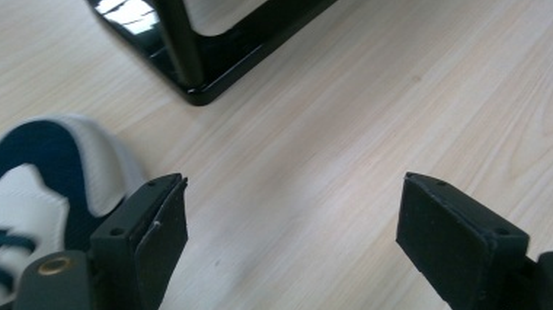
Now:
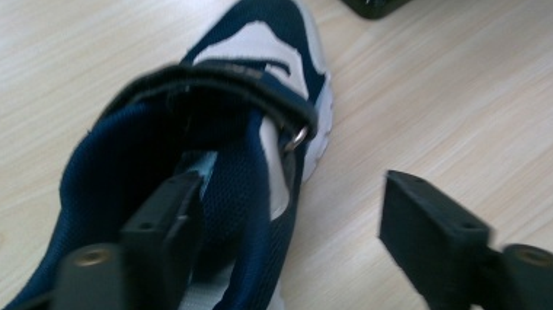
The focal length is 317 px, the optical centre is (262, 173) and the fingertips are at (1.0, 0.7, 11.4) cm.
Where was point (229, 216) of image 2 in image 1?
out of view
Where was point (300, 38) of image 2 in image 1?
[75, 177]
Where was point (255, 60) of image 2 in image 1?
out of view
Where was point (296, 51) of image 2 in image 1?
[63, 199]
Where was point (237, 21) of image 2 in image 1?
out of view
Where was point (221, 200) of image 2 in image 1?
out of view
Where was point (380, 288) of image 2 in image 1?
out of view
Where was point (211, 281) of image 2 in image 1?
out of view
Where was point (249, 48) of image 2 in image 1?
[0, 210]
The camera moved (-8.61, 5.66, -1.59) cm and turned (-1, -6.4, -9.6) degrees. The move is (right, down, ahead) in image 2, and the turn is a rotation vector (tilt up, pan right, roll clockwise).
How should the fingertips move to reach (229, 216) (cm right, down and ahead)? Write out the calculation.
Same point in image 1: out of view, so can't triangulate
Estimated depth ≈ 12.0 cm
Right of the camera = (x − centre x) × depth / focal length = (229 − 262) × 12.0 / 317 = -1.2 cm
Down from the camera = (y − centre y) × depth / focal length = (216 − 173) × 12.0 / 317 = 1.6 cm
Offset = (right, down, depth) − fingertips = (-1.2, 1.6, 12.0) − (1.0, 0.7, 11.4) = (-2.2, 0.9, 0.6) cm
Between the fingers? maybe
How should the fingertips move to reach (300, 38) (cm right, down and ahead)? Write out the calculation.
Same point in image 1: (75, 177)
Lens distortion: small
With the camera's turn undone = (75, 177) rotated by (1, 6.4, 9.6) degrees = (122, 145)
Parallax in x = 122 − 300 = -178 px
Pixels from centre = 122 − 262 = -140 px
Depth = (focal length × move right − pixels from centre × move ahead) / parallax = (317 × (-8.61) − (-140) × (-1.59)) / (-178) = (-2729.37 − 222.6) / (-178) = -2951.97 / (-178) = 16.6 cm
Right of the camera = (x − centre x) × depth / focal length = (300 − 262) × 16.6 / 317 = 2.0 cm
Down from the camera = (y − centre y) × depth / focal length = (38 − 173) × 16.6 / 317 = -7.1 cm
Offset = (right, down, depth) − fingertips = (2.0, -7.1, 16.6) − (1.0, 0.7, 11.4) = (1.0, -7.8, 5.2) cm
Between the fingers? no
